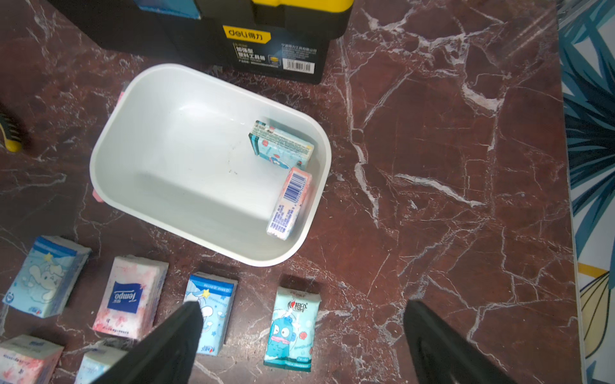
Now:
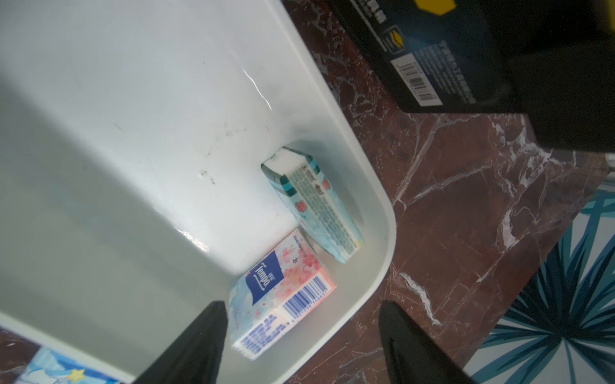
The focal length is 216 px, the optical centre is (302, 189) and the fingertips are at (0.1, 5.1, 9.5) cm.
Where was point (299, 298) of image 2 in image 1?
[291, 190]
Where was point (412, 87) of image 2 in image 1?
[300, 69]
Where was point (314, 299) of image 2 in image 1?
[300, 187]
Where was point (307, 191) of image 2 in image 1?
[264, 134]
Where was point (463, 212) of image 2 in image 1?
[416, 109]
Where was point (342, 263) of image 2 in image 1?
[306, 161]
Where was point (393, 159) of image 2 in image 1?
[331, 110]
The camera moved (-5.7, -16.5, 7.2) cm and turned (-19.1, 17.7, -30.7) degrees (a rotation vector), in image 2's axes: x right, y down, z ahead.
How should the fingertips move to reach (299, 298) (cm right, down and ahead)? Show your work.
Match in image 1: (291, 190)
Lens distortion: small
Without the rotation = (291, 190) rotated by (19.1, -17.7, 30.7) degrees = (243, 90)
Disparity in y = 90 - 298 = -208 px
Pixels from centre = 90 - 189 = -99 px
Depth = (focal length × move down - pixels from centre × move ahead) / disparity = (216 × (-16.5) - (-99) × 7.2) / (-208) = (-3564 - (-712.8)) / (-208) = -2851.2 / (-208) = 13.7 cm
Right of the camera ≈ -0.2 cm
Down from the camera ≈ 6.5 cm
From the fingertips = (right, down, depth) - fingertips = (-0.2, 6.5, 13.7) - (0.1, 5.1, 9.5) = (-0.3, 1.4, 4.2) cm
Between the fingers? no
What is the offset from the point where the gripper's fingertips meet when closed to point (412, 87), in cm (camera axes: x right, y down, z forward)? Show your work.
Match in image 1: (300, 69)
Lens distortion: small, but non-square pixels can throw off triangulation
Estimated depth ≈ 15.5 cm
Right of the camera ≈ 7.9 cm
Down from the camera ≈ -6.8 cm
From the fingertips = (right, down, depth) - fingertips = (7.9, -6.8, 15.5) - (0.1, 5.1, 9.5) = (7.8, -11.9, 6.0) cm
Between the fingers? no
